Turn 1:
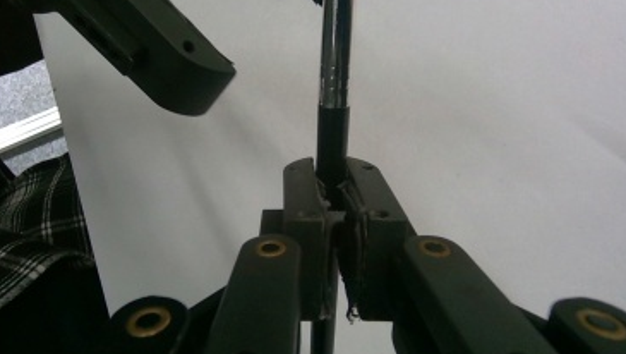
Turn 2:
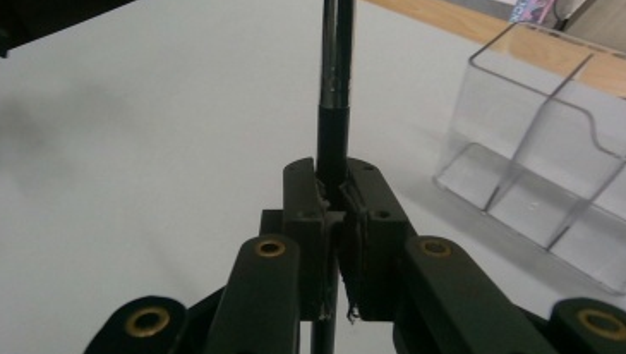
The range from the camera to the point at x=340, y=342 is 21.1 centimetres.
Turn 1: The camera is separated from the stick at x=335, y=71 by 9.1 centimetres.
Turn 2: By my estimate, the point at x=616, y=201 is 18.8 centimetres from the camera.
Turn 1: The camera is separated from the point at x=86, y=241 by 28.7 centimetres.
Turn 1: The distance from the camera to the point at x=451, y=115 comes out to 24.6 centimetres.
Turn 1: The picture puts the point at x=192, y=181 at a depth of 22.4 centimetres.
